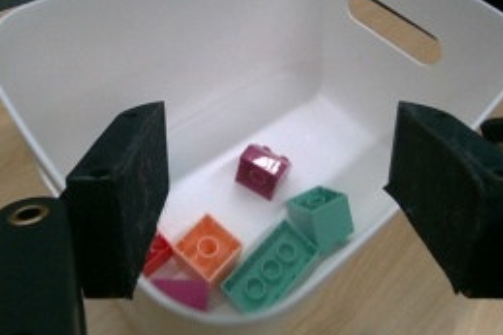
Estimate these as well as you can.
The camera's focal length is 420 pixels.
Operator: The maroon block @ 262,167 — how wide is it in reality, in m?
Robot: 0.033m.
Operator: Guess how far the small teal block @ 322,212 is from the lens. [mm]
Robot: 276mm.
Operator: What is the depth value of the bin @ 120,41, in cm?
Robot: 25.7cm.
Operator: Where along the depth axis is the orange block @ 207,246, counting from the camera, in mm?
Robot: 262mm.
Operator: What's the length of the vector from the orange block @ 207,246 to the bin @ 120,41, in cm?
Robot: 13.8cm.
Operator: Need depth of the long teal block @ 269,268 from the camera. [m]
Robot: 0.269m.
